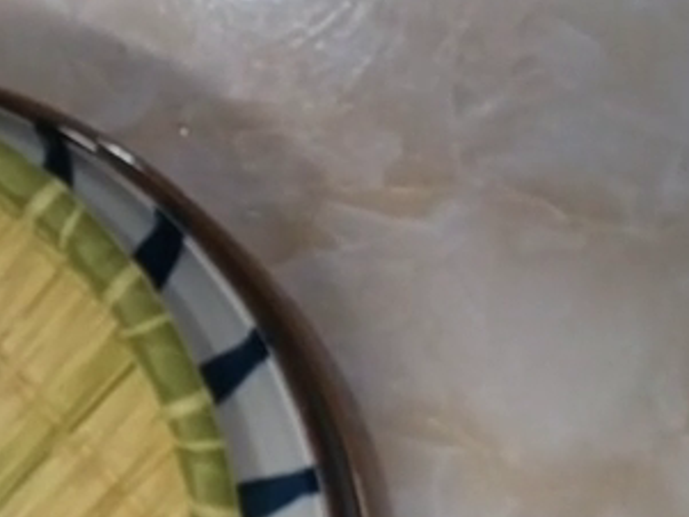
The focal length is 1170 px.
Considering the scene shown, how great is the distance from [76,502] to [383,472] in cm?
6.6

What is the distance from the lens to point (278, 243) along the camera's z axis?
244 millimetres

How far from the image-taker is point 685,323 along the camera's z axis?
0.240 metres

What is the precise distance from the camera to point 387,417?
24.4cm

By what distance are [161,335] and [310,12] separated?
8.1cm

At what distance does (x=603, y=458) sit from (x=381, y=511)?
0.156 ft

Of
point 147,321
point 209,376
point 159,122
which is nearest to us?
point 147,321

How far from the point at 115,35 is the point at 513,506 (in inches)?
5.15

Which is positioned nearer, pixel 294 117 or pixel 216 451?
pixel 216 451

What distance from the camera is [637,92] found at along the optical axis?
23.9 cm

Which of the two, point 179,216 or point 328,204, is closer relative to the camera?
point 179,216

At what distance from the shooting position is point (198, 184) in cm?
24.5

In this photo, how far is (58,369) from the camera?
208mm

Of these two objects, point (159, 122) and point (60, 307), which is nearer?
point (60, 307)

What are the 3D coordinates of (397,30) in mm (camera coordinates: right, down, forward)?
(11, -47, 241)

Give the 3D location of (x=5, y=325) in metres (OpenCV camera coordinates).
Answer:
(-0.062, 0.013, 0.209)

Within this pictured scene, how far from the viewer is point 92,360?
20.6 centimetres

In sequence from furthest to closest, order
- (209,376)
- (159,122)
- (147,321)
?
(159,122) > (209,376) > (147,321)

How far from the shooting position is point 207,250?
0.212 m

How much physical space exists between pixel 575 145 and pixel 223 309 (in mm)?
82

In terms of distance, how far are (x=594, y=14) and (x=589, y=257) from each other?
0.165 feet

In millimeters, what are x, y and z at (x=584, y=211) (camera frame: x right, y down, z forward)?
(50, -9, 240)

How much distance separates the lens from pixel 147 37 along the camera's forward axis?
244 millimetres
